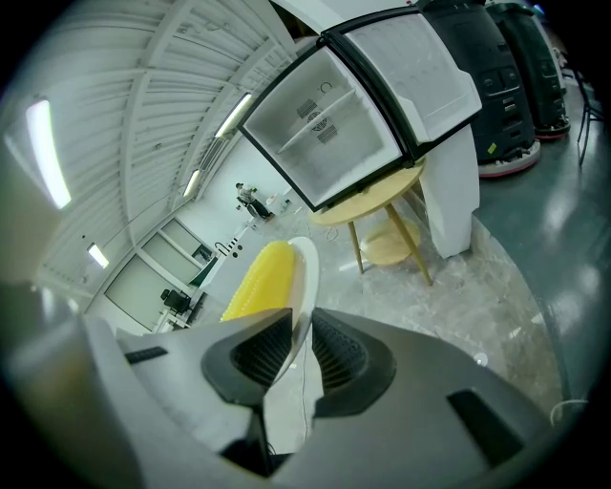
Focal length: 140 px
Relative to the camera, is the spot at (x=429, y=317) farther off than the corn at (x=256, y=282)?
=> Yes.
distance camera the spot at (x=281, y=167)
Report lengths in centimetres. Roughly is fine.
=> 51 centimetres.
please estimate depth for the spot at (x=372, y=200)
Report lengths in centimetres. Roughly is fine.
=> 43 centimetres.
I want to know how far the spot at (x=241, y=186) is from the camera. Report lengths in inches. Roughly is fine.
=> 171 inches.
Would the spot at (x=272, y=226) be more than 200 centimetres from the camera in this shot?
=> Yes.
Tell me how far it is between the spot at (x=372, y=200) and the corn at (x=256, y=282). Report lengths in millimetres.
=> 444 millimetres.
